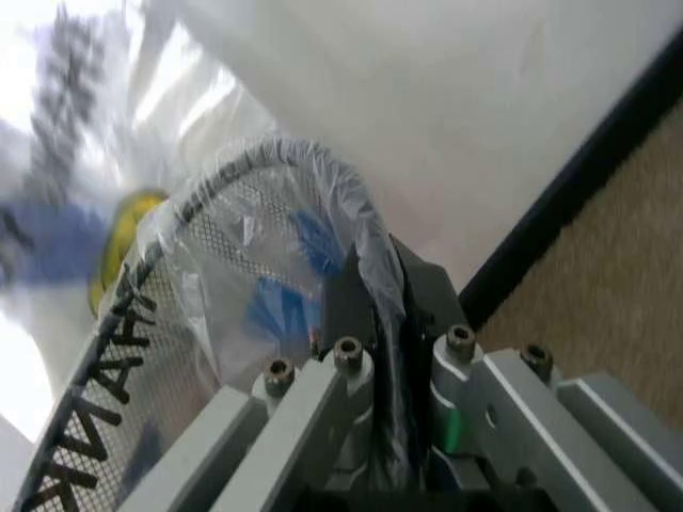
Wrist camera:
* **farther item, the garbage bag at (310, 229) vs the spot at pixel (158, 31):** the spot at pixel (158, 31)
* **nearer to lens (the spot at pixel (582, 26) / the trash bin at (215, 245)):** the trash bin at (215, 245)
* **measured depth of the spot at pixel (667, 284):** 30.3 centimeters
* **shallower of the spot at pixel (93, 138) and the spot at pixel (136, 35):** the spot at pixel (136, 35)
